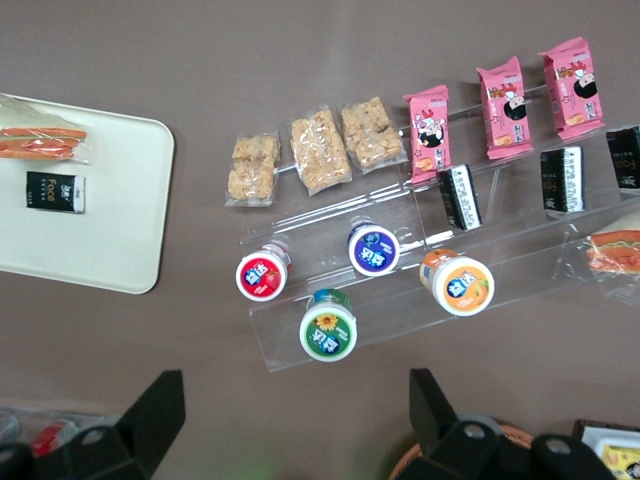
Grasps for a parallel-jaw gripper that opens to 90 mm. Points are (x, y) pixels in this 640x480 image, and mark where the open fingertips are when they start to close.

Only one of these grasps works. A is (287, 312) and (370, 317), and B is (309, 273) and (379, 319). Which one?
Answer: A

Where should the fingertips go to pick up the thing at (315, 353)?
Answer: [[292, 323], [365, 325]]

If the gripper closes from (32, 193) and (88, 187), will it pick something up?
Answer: Yes

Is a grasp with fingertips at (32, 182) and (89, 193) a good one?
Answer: Yes

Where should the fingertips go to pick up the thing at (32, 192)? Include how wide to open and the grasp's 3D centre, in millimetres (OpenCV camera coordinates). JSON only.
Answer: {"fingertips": [[75, 221], [77, 166]], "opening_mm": 82, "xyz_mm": [-376, -71, 580]}

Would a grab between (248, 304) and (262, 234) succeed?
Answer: Yes

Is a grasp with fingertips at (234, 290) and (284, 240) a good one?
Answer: Yes

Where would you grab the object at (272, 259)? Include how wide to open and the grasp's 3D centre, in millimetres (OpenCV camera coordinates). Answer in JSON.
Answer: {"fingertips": [[256, 303], [274, 239]], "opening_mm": 79, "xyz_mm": [-69, 36, 452]}

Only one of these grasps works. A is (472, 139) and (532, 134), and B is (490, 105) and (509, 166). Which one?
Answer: A

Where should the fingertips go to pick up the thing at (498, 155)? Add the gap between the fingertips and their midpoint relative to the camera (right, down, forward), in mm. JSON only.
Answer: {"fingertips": [[468, 135], [529, 114]], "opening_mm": 88, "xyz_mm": [241, -160, 529]}

